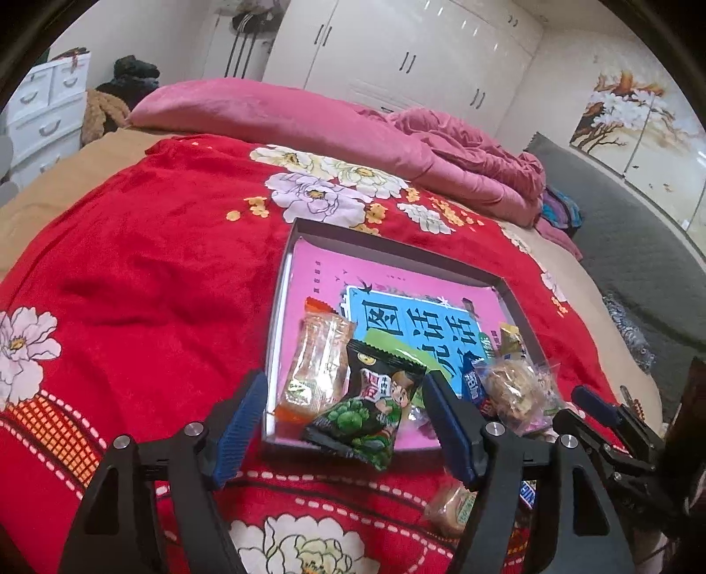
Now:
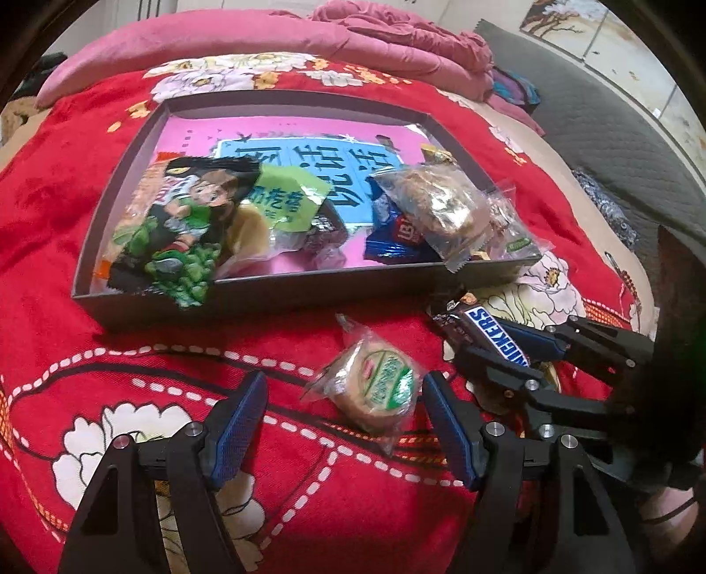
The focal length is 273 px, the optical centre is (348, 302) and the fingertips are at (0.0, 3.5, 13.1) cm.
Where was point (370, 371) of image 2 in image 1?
[460, 504]
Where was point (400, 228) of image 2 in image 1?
[483, 406]
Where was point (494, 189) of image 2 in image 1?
[544, 363]
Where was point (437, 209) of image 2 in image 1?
[513, 402]
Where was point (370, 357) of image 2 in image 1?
[461, 496]
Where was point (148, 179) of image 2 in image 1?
[310, 332]
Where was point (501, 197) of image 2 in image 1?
[548, 373]
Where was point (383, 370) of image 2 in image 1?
[466, 504]
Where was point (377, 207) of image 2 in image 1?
[467, 382]
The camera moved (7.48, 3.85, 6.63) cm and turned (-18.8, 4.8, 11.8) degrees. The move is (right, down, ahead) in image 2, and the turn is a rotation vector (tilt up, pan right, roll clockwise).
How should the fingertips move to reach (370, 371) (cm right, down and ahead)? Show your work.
Same point in image 1: (460, 504)
Lens distortion: too large to triangulate
Depth ~ 10.9 cm
Right of the camera = (x - centre x) * depth / focal length = (370 - 348) * 10.9 / 273 = 0.9 cm
Down from the camera = (y - centre y) * depth / focal length = (371 - 302) * 10.9 / 273 = 2.8 cm
From the fingertips = (right, down, depth) - fingertips = (0.9, 2.8, 10.9) - (0.0, 3.5, 13.1) = (0.9, -0.7, -2.2) cm
If I closed now, would that point be between the fingertips? maybe
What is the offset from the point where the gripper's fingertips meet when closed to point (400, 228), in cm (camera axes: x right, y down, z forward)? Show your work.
Same point in image 1: (483, 406)
Lens distortion: too large to triangulate
Depth ~ 15.5 cm
Right of the camera ~ 3.1 cm
Down from the camera ~ -4.4 cm
From the fingertips = (right, down, depth) - fingertips = (3.1, -4.4, 15.5) - (0.0, 3.5, 13.1) = (3.1, -7.9, 2.4) cm
If I closed now, would that point be between the fingertips? no
